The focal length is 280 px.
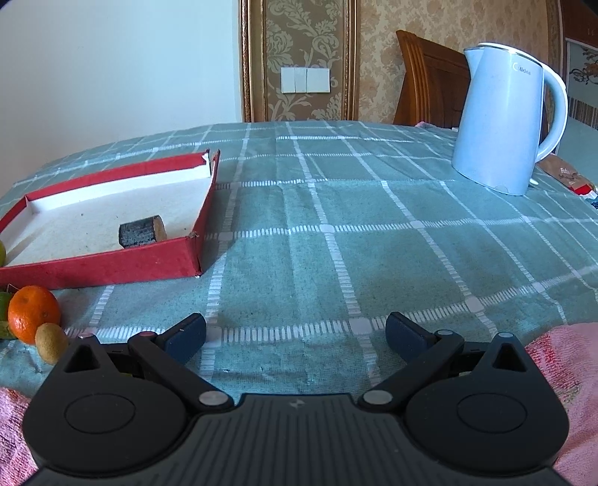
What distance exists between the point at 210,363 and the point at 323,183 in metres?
0.245

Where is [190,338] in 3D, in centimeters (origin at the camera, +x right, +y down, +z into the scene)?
(-4.6, 3.8, 11.0)

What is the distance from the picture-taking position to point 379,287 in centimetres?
18.7

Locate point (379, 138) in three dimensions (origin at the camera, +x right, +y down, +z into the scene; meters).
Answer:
(0.165, -0.221, 0.511)

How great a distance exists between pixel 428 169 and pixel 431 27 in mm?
1067

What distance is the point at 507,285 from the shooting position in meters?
0.182

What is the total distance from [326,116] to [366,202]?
73.7 centimetres

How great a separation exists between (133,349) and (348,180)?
0.995 ft

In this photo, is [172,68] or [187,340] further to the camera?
[172,68]

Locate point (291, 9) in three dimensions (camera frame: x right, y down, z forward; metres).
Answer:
(-0.016, -0.752, 0.639)

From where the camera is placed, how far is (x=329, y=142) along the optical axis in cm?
46.8

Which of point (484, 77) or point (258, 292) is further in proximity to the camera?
point (484, 77)

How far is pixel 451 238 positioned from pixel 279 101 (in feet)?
2.521

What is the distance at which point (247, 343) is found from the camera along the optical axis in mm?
150

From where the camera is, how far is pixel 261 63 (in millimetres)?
713

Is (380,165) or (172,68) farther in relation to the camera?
(172,68)

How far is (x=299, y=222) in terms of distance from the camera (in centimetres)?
25.1

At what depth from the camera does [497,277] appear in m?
0.190

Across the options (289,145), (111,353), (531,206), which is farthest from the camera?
(289,145)

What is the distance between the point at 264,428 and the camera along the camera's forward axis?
4.7cm

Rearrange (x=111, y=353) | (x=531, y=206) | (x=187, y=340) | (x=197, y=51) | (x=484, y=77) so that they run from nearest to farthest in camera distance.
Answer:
(x=111, y=353) < (x=187, y=340) < (x=484, y=77) < (x=531, y=206) < (x=197, y=51)

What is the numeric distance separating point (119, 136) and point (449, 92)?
4.280ft

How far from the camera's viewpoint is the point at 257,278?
0.632 ft
